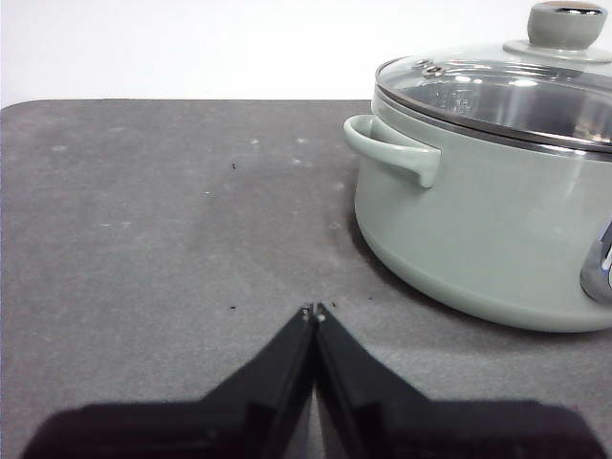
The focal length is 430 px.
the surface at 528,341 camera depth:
11 inches
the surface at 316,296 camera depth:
12 inches
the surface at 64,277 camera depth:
13 inches
